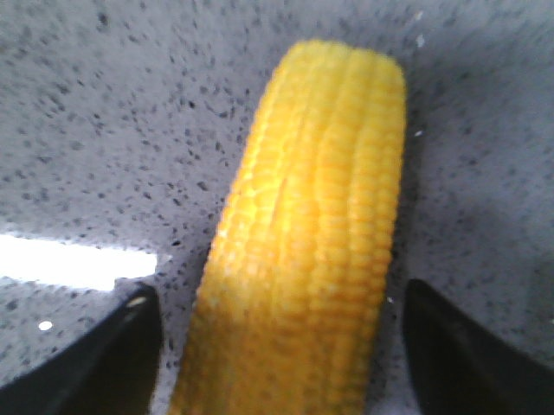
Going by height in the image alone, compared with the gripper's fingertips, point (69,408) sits lower.
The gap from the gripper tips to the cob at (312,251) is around 2.8 centimetres.
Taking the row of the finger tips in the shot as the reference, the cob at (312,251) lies above it.
